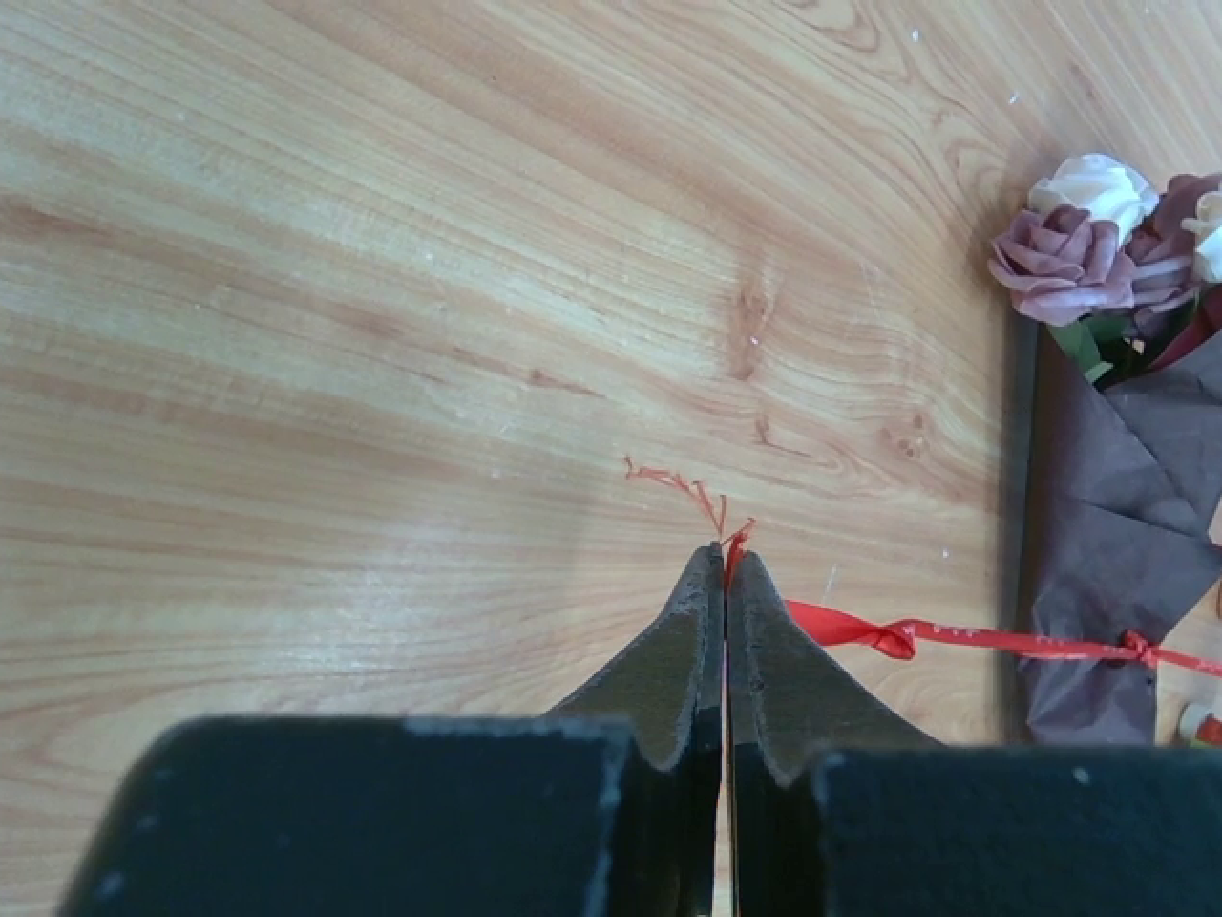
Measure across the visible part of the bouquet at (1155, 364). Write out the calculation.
Physical span ≈ 18.8 cm
Edges: (1128, 634), (1175, 177)
Span in the image = √((1175 - 1128)² + (634 - 177)²) = 459 px
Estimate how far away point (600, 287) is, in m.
0.198
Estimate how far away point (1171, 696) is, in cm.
53.7
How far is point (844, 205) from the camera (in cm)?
25.4
